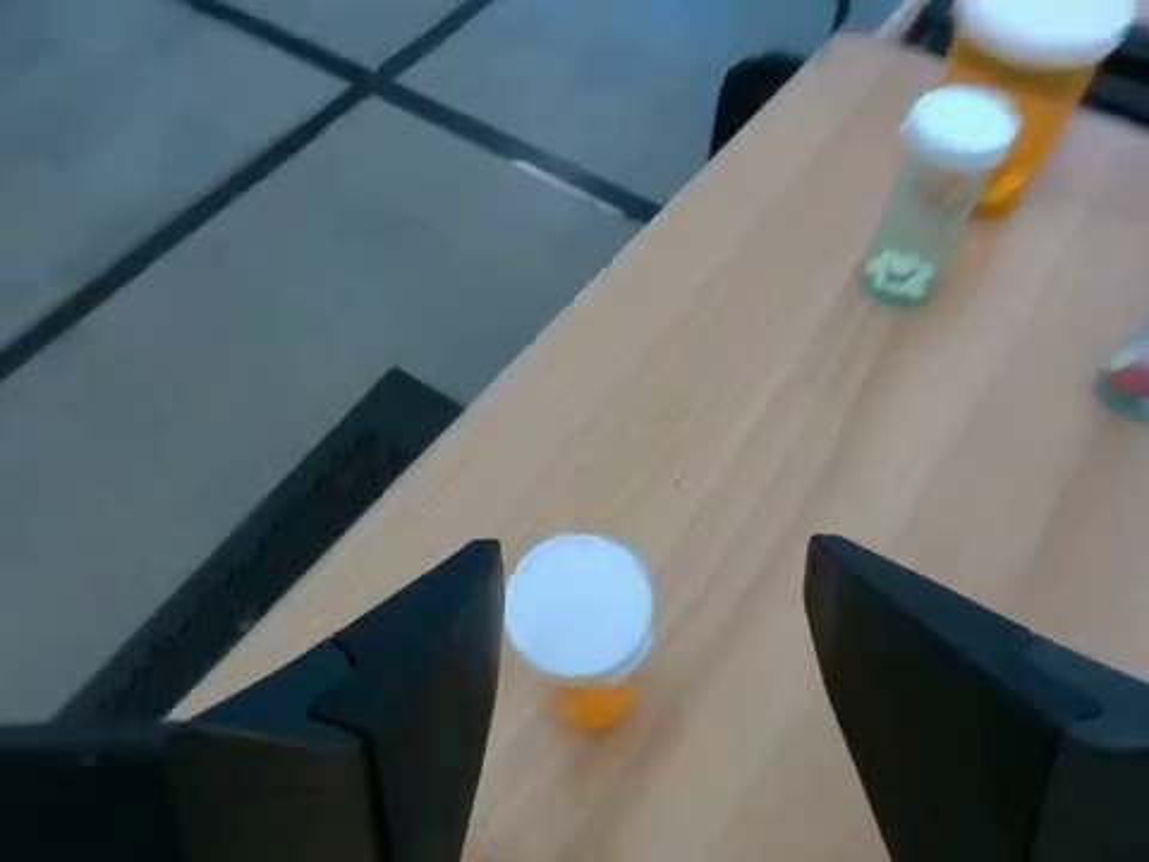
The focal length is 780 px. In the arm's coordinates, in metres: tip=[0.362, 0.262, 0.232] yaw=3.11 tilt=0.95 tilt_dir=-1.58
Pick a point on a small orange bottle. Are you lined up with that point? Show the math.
Small orange bottle: at (582, 628)
Going straight down, the gripper lands at: (647, 643)
Gap right in the picture ~ -0.011 m
Gap up in the picture ~ 0.004 m
Picture right, in the arm's axes = (cos(yaw), sin(yaw)) = (cos(3.11), sin(3.11)) = (-1.000, 0.032)
Picture up, in the arm's axes = (-sin(yaw), cos(yaw)) = (-0.032, -1.000)
Move = gap right * picture right + gap up * picture up = -0.011 * (-1.000, 0.032) + 0.004 * (-0.032, -1.000) = (0.011, -0.004) m
New position = tip + move = (0.362, 0.262) + (0.011, -0.004) = (0.373, 0.258) m
Length of the move = sqrt(0.011**2 + (-0.004)**2) = 0.012 m
Lined up (within 0.02 m)? 0.012 < 0.02, so yes
